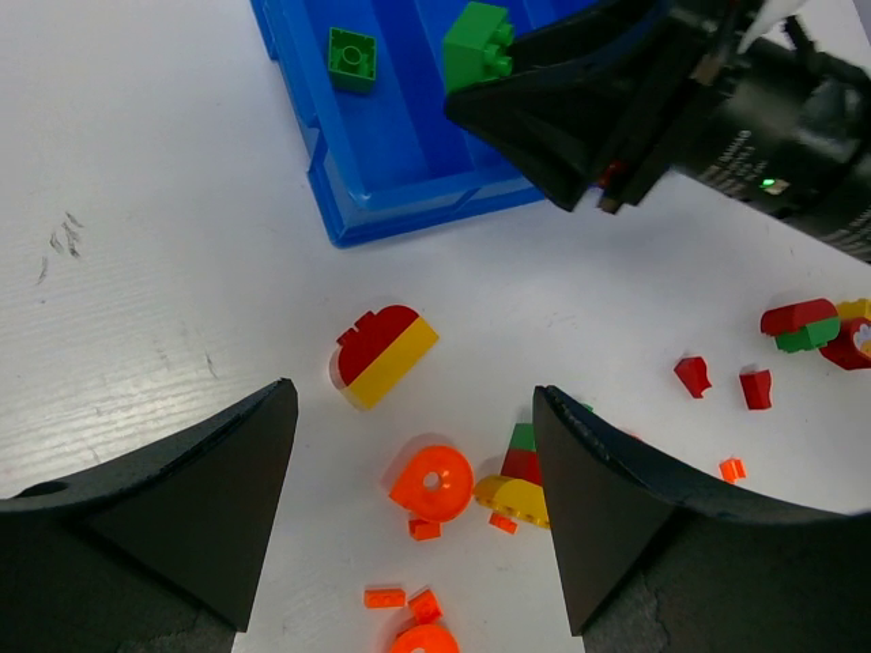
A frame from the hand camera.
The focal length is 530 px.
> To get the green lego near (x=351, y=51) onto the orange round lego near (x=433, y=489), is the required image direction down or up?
down
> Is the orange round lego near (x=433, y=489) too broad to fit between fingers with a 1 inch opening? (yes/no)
yes
